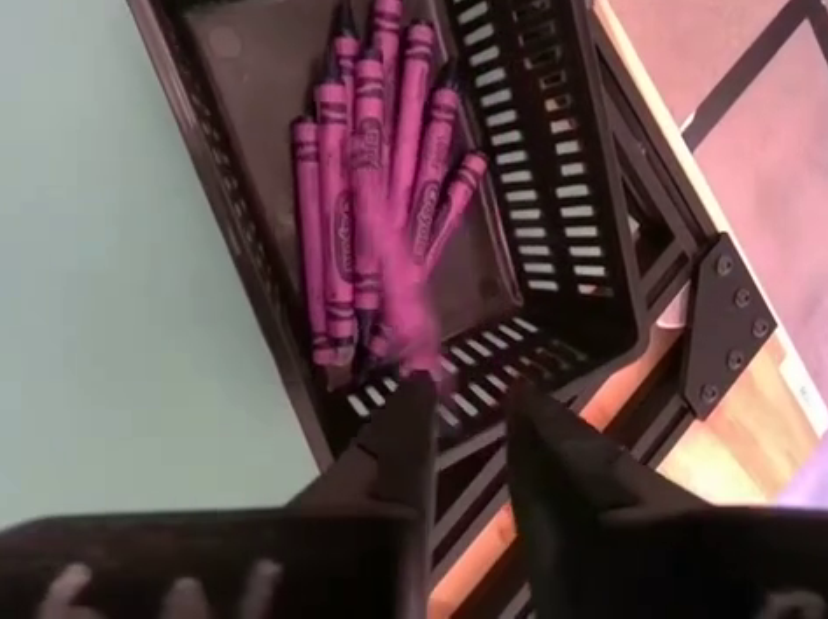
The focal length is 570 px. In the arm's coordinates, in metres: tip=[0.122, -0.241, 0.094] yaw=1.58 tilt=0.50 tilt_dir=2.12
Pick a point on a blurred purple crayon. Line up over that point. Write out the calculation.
Blurred purple crayon: pixel (412, 322)
Where the gripper would land: (341, 337)
Error right in the image ≈ 0.025 m
Error up in the image ≈ 0.003 m
Image right, in the arm's axes = (cos(yaw), sin(yaw)) = (cos(1.58), sin(1.58)) = (-0.009, 1.000)
Image up, in the arm's axes = (-sin(yaw), cos(yaw)) = (-1.000, -0.009)
Move = error right × image right + error up × image up = 0.025 × (-0.009, 1.000) + 0.003 × (-1.000, -0.009) = (-0.003, 0.025) m
Target = tip + move = (0.122, -0.241) + (-0.003, 0.025) = (0.119, -0.216) m
Distance to move = √((-0.003)² + 0.025²) = 0.025 m
Lined up before moving (within 0.02 m)? 0.025 ≥ 0.02, so no
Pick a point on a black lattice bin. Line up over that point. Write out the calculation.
Black lattice bin: pixel (555, 198)
Where the gripper would land: (341, 337)
Error right in the image ≈ 0.067 m
Error up in the image ≈ 0.045 m
Image right, in the arm's axes = (cos(yaw), sin(yaw)) = (cos(1.58), sin(1.58)) = (-0.009, 1.000)
Image up, in the arm's axes = (-sin(yaw), cos(yaw)) = (-1.000, -0.009)
Move = error right × image right + error up × image up = 0.067 × (-0.009, 1.000) + 0.045 × (-1.000, -0.009) = (-0.046, 0.067) m
Target = tip + move = (0.122, -0.241) + (-0.046, 0.067) = (0.076, -0.174) m
Distance to move = √((-0.046)² + 0.067²) = 0.081 m
Lined up before moving (within 0.02 m)? 0.081 ≥ 0.02, so no
